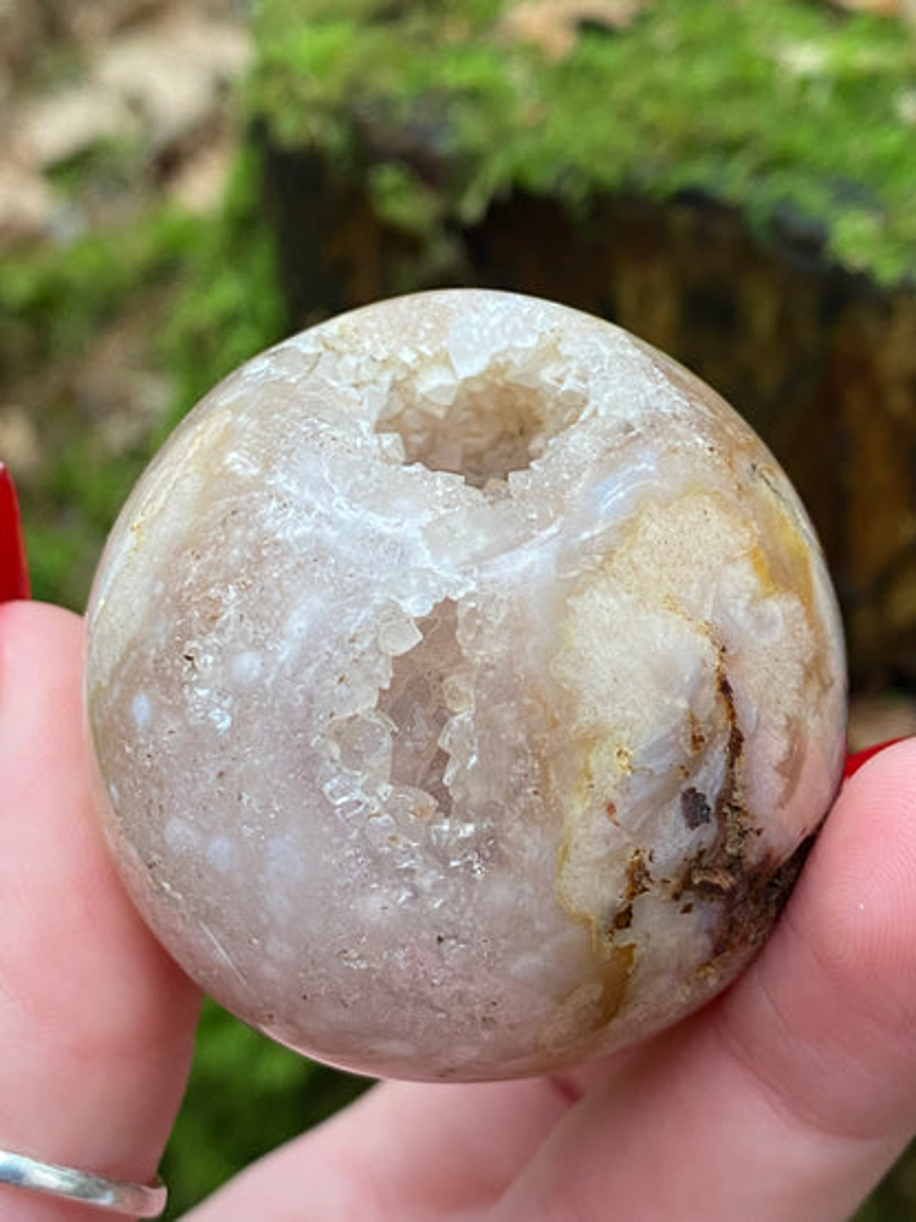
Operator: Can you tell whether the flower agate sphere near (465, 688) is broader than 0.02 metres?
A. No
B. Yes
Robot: B
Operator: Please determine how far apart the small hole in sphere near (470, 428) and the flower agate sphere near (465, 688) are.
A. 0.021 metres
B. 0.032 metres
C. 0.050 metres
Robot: A
